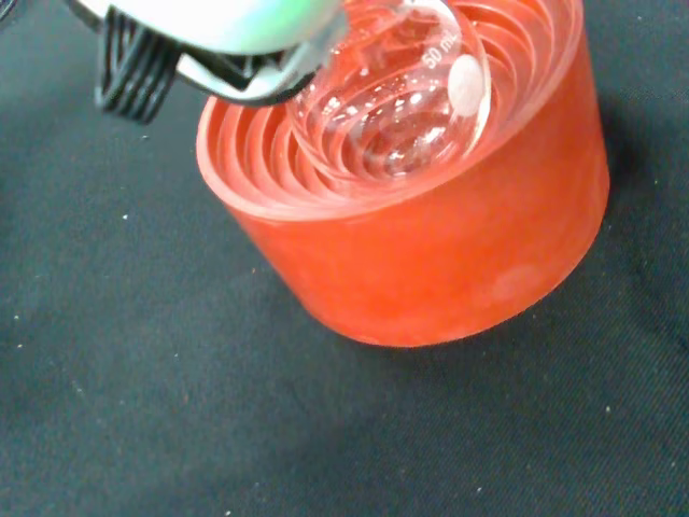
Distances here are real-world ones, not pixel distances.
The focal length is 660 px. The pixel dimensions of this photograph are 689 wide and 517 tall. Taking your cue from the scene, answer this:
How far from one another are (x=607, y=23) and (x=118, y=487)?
0.645ft

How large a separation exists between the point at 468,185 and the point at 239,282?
9.7 cm

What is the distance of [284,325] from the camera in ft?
0.602

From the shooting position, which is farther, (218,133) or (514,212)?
(218,133)

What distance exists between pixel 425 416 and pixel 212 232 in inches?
4.13

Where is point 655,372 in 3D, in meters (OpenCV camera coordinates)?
(0.063, 0.023, 0.137)

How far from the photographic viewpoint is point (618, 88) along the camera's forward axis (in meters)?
0.189

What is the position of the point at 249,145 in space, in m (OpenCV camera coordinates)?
(-0.025, -0.029, 0.168)

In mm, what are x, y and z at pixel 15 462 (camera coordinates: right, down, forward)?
(-96, 59, 191)

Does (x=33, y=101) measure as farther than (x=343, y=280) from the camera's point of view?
Yes

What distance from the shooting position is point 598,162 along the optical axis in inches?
6.01

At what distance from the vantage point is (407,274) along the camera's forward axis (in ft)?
0.457

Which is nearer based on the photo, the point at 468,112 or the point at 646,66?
the point at 468,112

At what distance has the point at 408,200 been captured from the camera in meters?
0.124

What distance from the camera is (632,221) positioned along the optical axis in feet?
0.527

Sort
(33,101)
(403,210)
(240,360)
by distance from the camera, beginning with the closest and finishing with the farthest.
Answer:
(403,210)
(240,360)
(33,101)

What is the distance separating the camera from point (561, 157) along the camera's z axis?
13.5 centimetres

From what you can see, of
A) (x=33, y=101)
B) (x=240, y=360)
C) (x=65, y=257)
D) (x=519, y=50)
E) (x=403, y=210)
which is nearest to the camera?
(x=403, y=210)

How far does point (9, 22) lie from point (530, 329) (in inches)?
16.65

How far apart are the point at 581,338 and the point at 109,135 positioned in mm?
223

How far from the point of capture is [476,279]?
143 mm

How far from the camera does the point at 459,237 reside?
0.133 metres
